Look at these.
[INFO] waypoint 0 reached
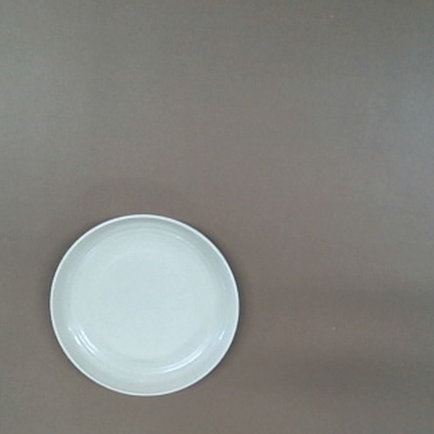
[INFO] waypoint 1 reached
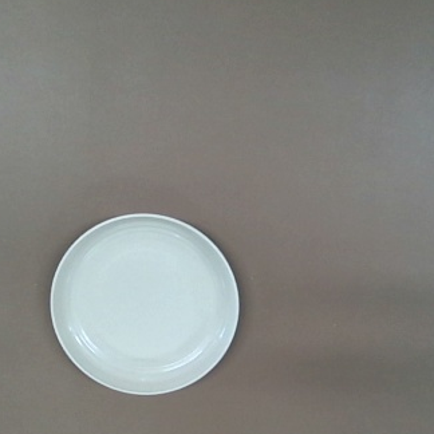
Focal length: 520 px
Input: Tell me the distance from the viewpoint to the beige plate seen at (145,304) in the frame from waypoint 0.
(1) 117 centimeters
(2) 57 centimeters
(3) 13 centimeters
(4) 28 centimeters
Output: (2) 57 centimeters
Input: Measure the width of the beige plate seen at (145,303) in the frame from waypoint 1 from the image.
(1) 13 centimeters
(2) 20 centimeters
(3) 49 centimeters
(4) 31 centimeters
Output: (2) 20 centimeters
